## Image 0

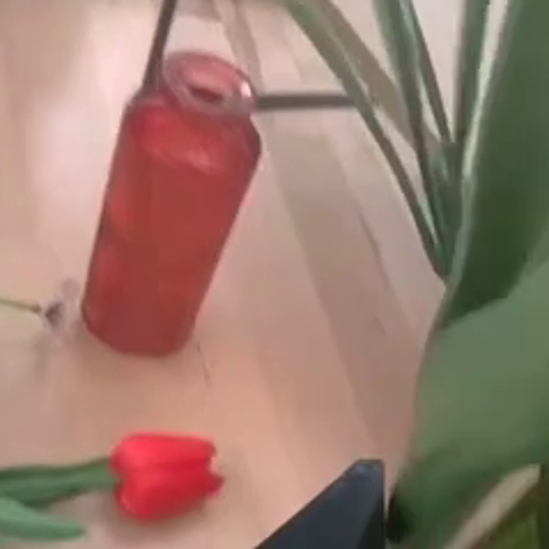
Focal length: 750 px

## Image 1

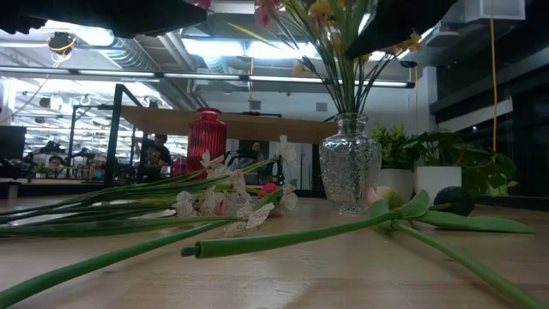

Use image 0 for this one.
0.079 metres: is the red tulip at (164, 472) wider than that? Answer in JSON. {"result": false}
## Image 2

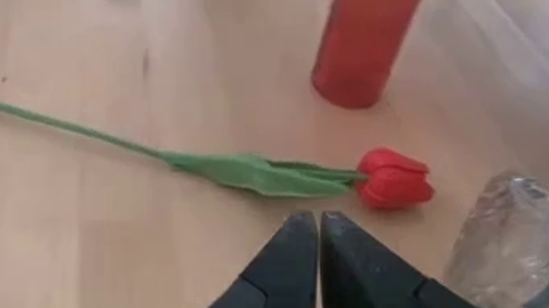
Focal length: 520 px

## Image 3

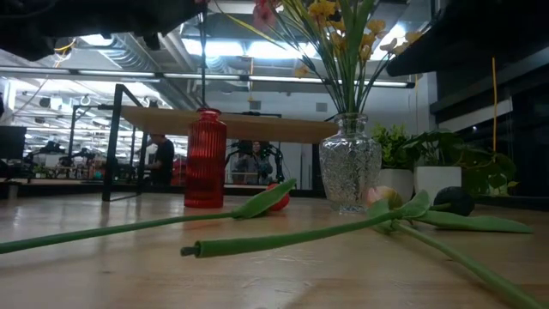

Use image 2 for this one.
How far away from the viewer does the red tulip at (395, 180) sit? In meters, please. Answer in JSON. {"result_m": 0.289}
